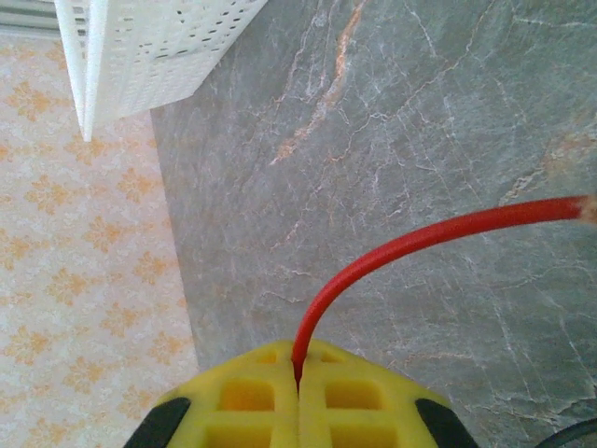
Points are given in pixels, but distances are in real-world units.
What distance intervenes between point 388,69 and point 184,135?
322mm

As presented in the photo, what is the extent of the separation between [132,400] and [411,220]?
0.623 metres

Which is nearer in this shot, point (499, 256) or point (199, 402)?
point (199, 402)

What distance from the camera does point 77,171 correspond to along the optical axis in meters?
0.570

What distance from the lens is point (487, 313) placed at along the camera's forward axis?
0.138 m

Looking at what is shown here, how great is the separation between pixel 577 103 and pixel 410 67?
0.064m

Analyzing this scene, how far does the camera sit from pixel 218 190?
1.182 feet

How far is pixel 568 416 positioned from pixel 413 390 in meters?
0.093

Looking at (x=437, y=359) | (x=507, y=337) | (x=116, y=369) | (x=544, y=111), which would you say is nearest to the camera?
(x=544, y=111)

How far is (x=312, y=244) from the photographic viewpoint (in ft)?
0.770

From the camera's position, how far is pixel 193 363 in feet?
2.138

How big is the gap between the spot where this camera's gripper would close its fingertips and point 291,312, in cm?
18.4

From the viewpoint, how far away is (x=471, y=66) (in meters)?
0.127

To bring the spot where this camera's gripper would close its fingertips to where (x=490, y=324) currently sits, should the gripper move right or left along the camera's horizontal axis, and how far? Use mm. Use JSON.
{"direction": "right", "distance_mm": 71}

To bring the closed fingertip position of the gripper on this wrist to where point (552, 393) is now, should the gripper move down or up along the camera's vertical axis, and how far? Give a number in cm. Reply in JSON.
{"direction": "down", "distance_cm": 2.3}

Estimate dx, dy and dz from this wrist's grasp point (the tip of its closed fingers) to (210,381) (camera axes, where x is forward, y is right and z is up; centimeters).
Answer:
(-2.4, -1.8, 0.4)

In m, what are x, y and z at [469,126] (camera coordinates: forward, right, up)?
(0.132, 0.061, 0.034)

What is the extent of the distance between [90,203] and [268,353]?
59.8 cm

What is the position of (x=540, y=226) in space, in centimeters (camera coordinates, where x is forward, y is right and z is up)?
(11.7, 7.7, -0.2)

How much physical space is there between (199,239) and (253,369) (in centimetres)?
39.1

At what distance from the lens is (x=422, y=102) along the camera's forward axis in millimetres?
147

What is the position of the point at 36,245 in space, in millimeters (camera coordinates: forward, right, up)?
(539, -396, -37)

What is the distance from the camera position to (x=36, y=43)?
0.548 m

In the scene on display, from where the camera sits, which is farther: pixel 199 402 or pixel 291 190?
pixel 291 190

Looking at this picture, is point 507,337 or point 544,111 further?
point 507,337

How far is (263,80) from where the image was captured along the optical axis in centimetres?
24.9

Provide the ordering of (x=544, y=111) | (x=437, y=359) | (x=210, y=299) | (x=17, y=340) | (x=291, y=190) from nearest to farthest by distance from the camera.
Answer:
(x=544, y=111), (x=437, y=359), (x=291, y=190), (x=210, y=299), (x=17, y=340)
